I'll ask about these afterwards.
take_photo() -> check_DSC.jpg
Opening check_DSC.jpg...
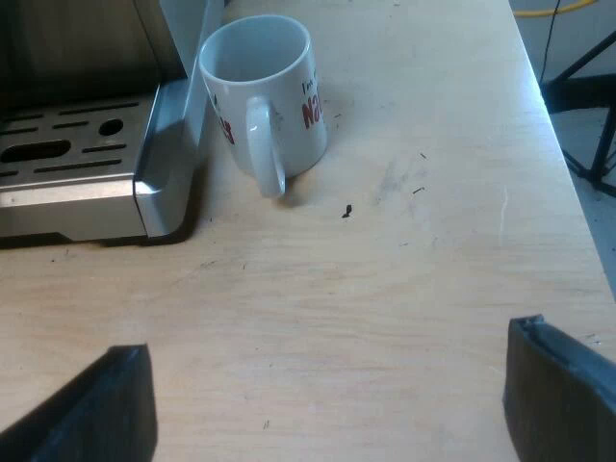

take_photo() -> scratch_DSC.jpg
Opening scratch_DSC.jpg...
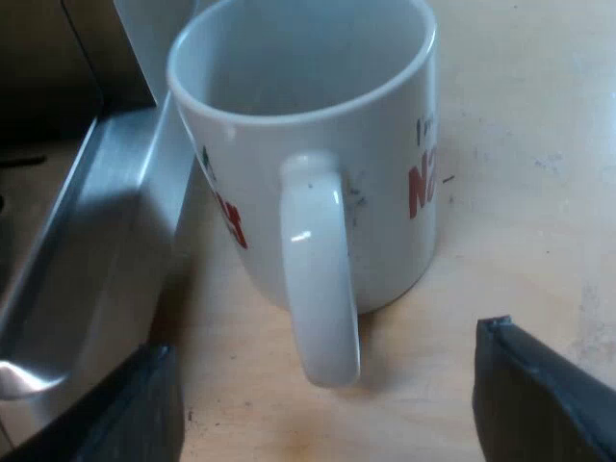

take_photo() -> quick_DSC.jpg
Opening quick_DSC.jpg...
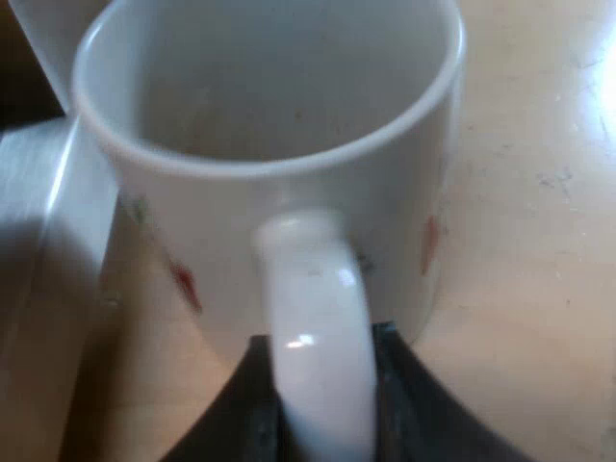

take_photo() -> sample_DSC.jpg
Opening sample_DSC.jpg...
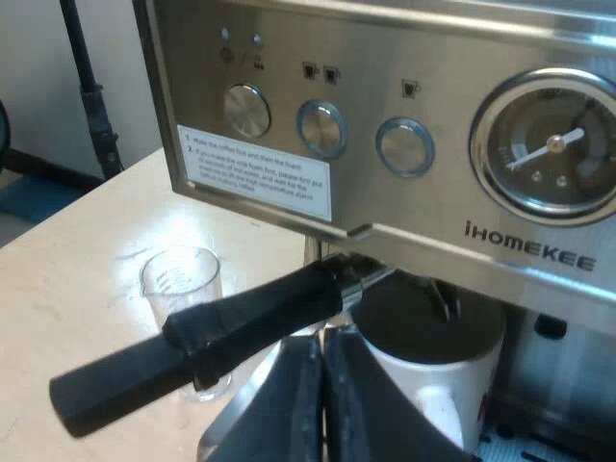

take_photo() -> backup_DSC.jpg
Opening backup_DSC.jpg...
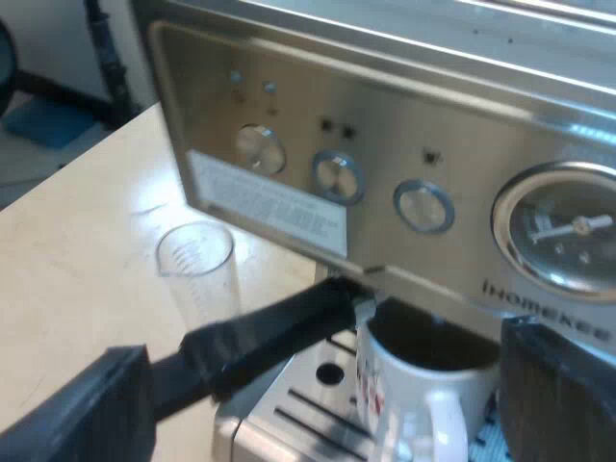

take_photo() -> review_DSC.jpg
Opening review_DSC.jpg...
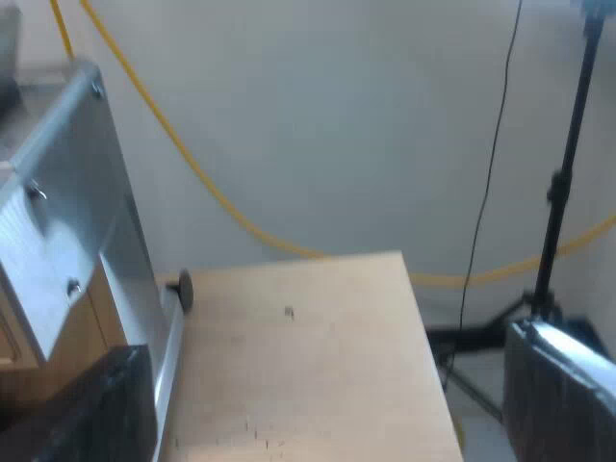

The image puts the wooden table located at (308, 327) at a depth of 27.6 inches.
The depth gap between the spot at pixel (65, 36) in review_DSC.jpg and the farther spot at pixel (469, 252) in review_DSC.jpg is 14.8 inches.
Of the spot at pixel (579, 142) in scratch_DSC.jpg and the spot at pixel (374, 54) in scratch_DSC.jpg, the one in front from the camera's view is the spot at pixel (374, 54) in scratch_DSC.jpg.
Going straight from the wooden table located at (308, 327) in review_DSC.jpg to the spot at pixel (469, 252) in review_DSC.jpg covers 32.2 inches.
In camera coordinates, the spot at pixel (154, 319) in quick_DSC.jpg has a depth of 7.7 inches.
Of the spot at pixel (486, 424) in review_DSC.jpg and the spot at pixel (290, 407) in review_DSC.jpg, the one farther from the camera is the spot at pixel (486, 424) in review_DSC.jpg.
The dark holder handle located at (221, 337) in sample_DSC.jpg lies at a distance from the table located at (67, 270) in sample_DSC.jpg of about 15.9 inches.
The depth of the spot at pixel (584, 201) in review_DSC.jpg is 52.1 inches.
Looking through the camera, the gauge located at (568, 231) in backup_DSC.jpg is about 6.4 inches away.
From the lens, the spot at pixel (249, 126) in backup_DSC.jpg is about 7.9 inches away.
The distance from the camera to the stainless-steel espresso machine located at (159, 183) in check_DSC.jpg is 16.2 inches.
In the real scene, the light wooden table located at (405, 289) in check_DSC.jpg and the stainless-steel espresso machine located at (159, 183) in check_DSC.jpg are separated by 7.3 inches, point to point.
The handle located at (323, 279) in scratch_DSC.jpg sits 5.8 inches from the camera.
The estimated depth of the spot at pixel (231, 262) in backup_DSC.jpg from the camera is 15.6 inches.
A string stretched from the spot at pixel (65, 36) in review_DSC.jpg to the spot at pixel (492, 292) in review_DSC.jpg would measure 43.9 inches.
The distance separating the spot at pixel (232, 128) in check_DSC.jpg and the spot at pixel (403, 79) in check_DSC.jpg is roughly 6.9 inches.
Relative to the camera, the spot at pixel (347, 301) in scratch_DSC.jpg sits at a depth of 6.0 inches.
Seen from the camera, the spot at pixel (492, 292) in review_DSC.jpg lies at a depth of 59.2 inches.
